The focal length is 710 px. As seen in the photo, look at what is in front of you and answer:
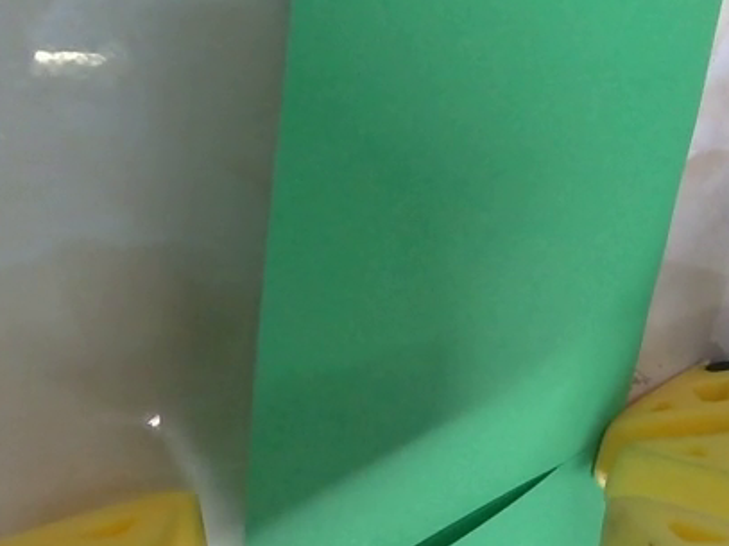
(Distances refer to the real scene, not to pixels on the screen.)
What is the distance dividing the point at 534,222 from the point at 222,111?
54 millimetres

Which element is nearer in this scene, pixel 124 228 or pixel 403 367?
pixel 124 228

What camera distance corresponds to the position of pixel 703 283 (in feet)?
0.518

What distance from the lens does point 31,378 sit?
8.6 cm

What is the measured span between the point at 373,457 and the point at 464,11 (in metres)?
0.068

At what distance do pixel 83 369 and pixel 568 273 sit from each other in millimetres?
78

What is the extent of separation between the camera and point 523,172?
0.111 metres

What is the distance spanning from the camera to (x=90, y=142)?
82mm

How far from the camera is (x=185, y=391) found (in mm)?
97

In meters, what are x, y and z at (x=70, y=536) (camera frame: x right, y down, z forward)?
(-0.032, 0.029, 0.079)

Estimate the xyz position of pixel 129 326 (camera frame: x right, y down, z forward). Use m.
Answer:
(-0.030, 0.007, 0.091)

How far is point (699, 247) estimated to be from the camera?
0.503 ft

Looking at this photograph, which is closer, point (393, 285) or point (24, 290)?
point (24, 290)

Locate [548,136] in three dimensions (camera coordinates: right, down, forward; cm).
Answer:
(3.0, -2.2, 11.1)

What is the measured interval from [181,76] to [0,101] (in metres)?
0.020

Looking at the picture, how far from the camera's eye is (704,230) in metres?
0.152

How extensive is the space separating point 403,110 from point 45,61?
44 mm

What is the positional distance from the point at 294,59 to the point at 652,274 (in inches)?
3.38

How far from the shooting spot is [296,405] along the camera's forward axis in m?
0.102

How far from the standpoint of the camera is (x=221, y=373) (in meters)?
0.099
